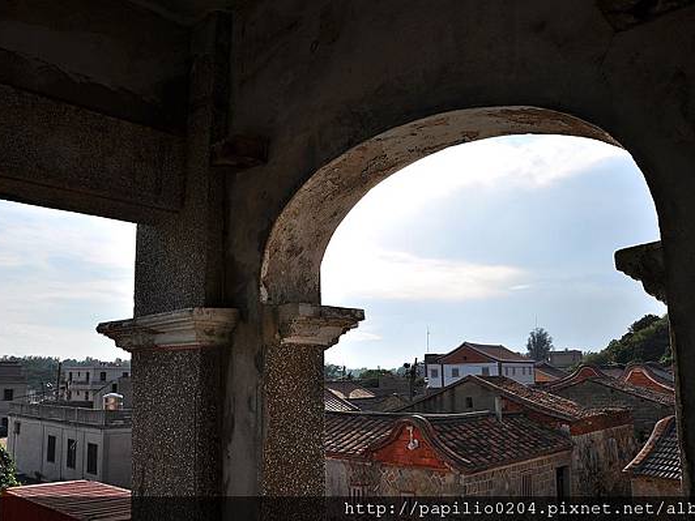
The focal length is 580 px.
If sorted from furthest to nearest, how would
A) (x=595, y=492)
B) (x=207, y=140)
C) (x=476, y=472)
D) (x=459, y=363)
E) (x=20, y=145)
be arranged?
1. (x=459, y=363)
2. (x=595, y=492)
3. (x=476, y=472)
4. (x=207, y=140)
5. (x=20, y=145)

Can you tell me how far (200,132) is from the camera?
2684 millimetres

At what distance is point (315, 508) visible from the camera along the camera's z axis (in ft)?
7.93

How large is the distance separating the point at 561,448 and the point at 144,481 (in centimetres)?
1276

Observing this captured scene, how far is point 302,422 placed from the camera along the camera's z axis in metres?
2.44

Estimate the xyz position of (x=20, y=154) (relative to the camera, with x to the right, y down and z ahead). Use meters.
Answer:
(-1.25, -0.40, 2.20)

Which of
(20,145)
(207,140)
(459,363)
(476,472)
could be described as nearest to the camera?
(20,145)

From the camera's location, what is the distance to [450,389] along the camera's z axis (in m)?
17.9

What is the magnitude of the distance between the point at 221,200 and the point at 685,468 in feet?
6.66

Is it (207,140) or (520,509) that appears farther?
(520,509)

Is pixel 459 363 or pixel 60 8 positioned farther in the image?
pixel 459 363

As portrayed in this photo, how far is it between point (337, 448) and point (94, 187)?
34.6ft

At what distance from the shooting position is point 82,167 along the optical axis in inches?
93.8

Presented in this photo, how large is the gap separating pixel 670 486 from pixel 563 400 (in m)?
8.53

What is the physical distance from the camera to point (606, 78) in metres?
1.48

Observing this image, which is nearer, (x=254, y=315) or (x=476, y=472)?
(x=254, y=315)

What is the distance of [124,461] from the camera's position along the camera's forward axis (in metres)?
19.9

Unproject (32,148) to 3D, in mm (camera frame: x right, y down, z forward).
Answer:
(-1228, -437, 2233)

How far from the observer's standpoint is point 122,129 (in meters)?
2.53

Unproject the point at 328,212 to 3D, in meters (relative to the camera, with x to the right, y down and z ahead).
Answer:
(-0.08, -0.20, 2.44)

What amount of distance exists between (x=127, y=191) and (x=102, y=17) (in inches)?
30.1

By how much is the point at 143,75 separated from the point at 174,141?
32 cm

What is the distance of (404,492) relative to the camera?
11032 millimetres
